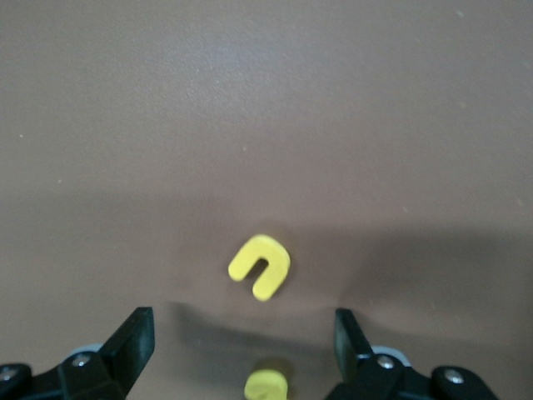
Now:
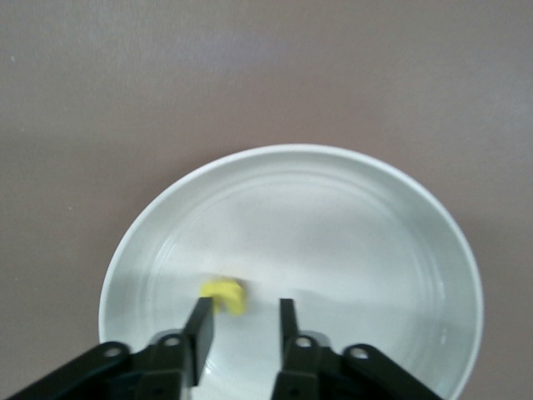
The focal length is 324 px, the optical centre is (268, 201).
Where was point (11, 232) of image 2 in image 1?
[434, 244]
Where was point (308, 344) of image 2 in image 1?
on the gripper
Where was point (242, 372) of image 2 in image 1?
out of view
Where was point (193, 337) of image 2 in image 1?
on the gripper
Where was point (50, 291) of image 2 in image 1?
[482, 322]
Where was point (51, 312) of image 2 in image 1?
[480, 351]
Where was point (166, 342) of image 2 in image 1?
on the gripper
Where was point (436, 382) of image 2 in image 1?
out of view
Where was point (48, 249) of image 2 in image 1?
[485, 263]
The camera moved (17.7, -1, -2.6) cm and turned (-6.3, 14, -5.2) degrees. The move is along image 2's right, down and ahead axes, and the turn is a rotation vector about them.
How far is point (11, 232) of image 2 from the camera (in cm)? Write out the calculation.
Match in image 1: (434, 244)
Lens distortion: small
With the camera's turn undone = (434, 244) rotated by (6.3, -14, 5.2) degrees = (340, 216)
Disparity in x = 340 - 11 = 329 px
Pixels from centre = 340 - 268 = 72 px
Depth = (focal length * move right - pixels from centre * move ahead) / disparity = (324 * 17.7 - 72 * (-2.6)) / 329 = (5734.8 - (-187.2)) / 329 = 5922 / 329 = 18.0 cm
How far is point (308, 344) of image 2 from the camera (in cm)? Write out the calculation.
Match in image 1: it moves with the camera, so can't triangulate
Estimated depth: about 11.6 cm
